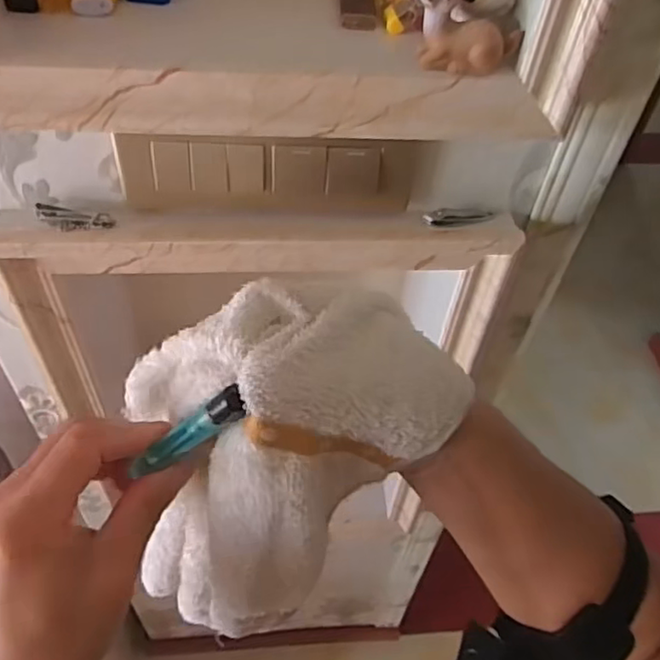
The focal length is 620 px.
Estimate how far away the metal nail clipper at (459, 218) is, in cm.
45.9
